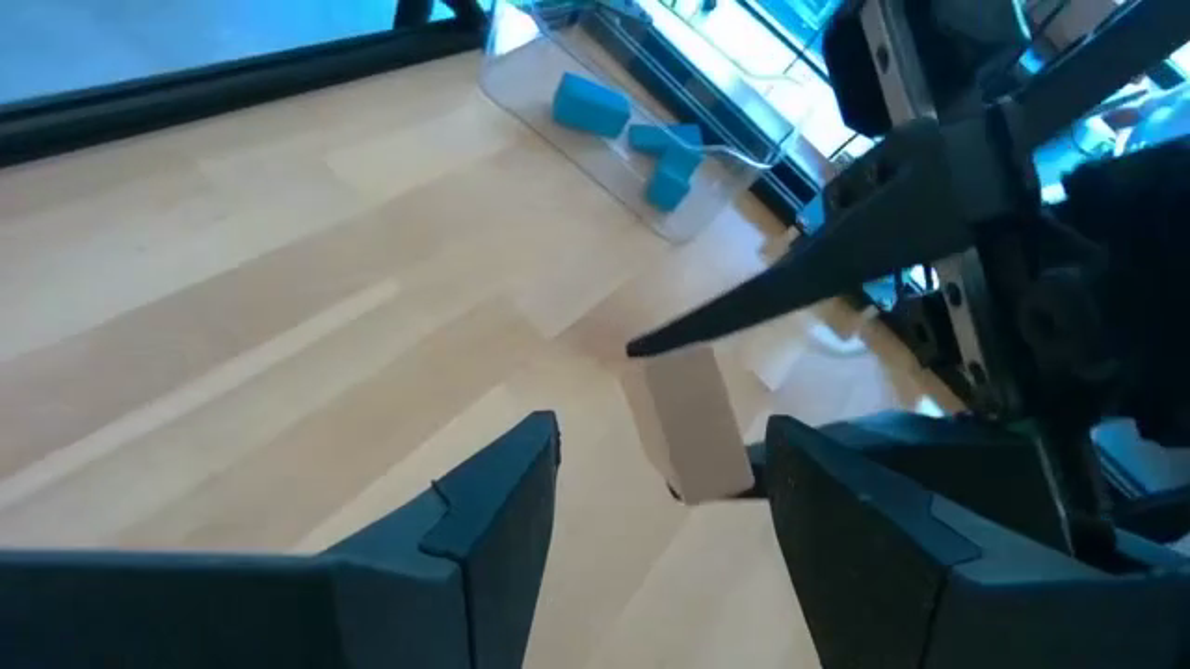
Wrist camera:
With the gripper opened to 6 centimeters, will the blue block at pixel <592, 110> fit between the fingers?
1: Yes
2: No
1: Yes

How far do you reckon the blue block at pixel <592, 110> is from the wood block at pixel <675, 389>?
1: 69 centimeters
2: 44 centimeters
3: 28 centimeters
2: 44 centimeters

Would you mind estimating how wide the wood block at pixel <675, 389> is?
2 centimeters

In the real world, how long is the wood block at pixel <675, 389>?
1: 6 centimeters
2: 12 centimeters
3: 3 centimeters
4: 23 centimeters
3: 3 centimeters

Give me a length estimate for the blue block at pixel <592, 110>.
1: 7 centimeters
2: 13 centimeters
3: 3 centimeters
1: 7 centimeters

